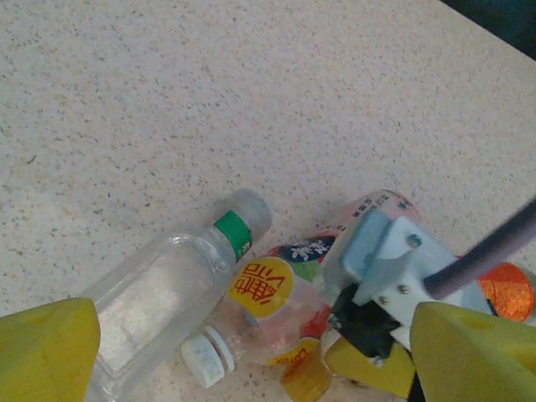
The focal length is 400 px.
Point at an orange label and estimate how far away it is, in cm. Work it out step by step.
Position in the image: (262, 286)
Edge pixels: (245, 308), (284, 261)
Span in pixels = sqrt((284 - 245)^2 + (308 - 261)^2) = 61 px
True span: about 3.9 cm
Distance from the camera = focal length * true span / span in pixels = 400 * 3.9 / 61 = 25.6 cm
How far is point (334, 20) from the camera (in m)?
0.47
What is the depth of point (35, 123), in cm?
29.1
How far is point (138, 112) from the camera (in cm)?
32.7
